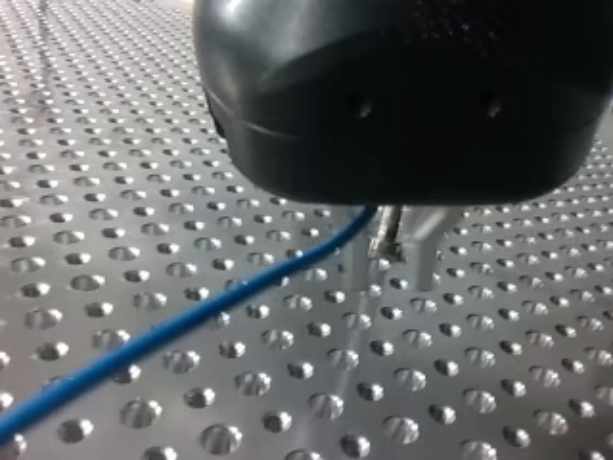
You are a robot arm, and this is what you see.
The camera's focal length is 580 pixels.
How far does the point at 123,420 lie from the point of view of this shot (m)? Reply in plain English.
Roughly 0.135 m.
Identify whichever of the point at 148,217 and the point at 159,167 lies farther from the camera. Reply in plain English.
The point at 159,167, by depth.
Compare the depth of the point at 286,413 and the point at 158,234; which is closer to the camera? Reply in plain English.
Going with the point at 286,413.
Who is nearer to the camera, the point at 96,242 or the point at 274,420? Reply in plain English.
Pretty sure it's the point at 274,420.
